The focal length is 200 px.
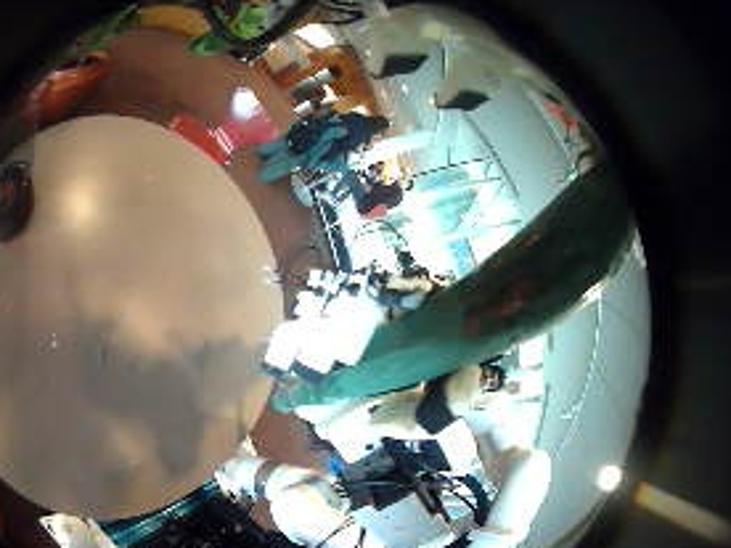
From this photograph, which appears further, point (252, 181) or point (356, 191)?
point (356, 191)

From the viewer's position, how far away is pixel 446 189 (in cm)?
400.0

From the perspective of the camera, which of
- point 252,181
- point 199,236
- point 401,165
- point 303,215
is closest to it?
point 199,236

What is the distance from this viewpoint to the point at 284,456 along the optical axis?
1.038 m

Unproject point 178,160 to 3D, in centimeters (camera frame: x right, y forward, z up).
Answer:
(-43.9, 34.8, 34.9)

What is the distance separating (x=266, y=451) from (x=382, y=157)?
14.983 ft

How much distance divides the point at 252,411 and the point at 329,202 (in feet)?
9.963

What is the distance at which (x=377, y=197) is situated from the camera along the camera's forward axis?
2.702 m

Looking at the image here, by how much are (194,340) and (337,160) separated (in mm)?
2657

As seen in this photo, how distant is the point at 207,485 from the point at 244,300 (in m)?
0.484

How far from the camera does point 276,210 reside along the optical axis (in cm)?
212.1

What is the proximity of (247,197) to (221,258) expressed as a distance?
1.649m

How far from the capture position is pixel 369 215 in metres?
2.827

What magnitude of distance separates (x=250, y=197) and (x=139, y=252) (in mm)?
1813

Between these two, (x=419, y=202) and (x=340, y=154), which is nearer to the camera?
(x=340, y=154)

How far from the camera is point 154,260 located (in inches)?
9.45

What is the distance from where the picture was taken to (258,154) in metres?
2.170

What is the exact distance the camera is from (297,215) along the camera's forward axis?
261.5 cm

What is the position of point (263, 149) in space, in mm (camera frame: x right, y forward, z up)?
(-1152, 2233, 1718)

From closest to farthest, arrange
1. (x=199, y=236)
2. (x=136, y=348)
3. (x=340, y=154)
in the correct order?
(x=136, y=348), (x=199, y=236), (x=340, y=154)

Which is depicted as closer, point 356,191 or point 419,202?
point 356,191

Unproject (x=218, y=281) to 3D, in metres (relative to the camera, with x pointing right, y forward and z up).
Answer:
(-0.330, 0.374, -0.002)

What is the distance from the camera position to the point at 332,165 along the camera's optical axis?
2.465 m
